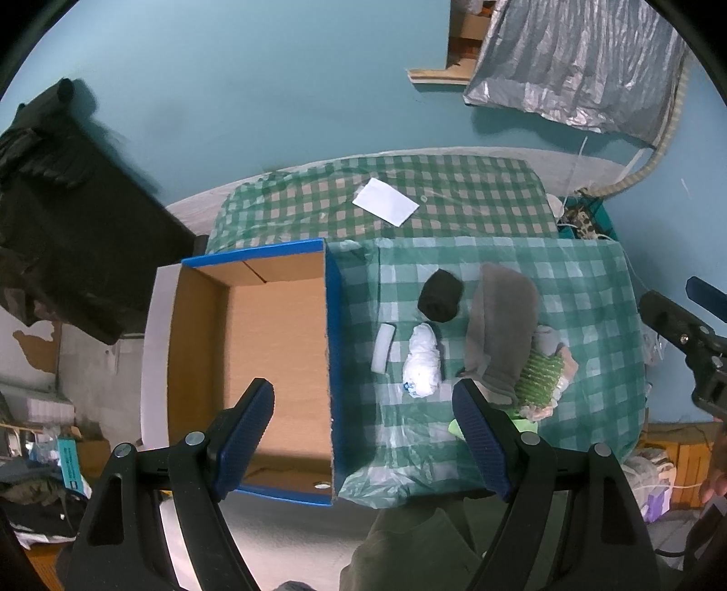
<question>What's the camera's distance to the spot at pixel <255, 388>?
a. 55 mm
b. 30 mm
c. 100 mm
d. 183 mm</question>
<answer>c</answer>
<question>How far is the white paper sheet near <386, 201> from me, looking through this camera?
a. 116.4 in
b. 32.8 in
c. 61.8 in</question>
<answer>b</answer>
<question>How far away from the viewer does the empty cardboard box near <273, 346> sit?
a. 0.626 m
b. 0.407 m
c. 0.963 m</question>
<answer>b</answer>
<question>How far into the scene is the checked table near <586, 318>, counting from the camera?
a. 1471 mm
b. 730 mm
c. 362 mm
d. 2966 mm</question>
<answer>c</answer>
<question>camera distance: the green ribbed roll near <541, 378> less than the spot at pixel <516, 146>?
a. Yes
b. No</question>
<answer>a</answer>
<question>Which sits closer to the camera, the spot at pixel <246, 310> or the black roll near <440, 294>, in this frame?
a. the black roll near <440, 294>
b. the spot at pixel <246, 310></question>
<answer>a</answer>
